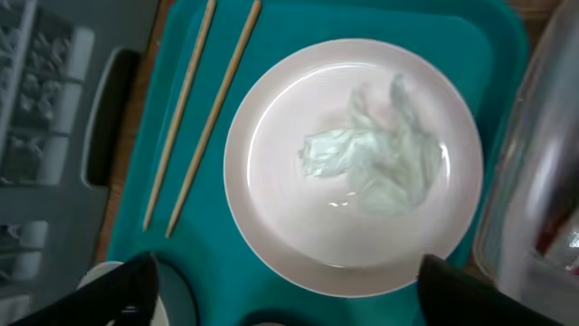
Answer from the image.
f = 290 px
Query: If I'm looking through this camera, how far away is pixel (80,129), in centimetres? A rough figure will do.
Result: 29
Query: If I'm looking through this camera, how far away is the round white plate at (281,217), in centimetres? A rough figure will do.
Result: 24
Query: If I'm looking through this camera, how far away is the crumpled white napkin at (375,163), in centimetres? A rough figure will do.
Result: 22
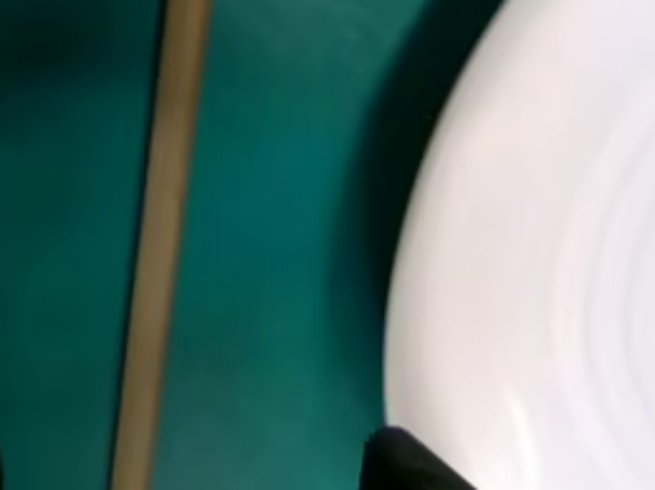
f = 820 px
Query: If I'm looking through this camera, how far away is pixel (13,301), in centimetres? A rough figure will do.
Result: 14
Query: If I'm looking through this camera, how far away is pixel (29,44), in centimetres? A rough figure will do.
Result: 12
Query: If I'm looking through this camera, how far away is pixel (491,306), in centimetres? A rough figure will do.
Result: 15
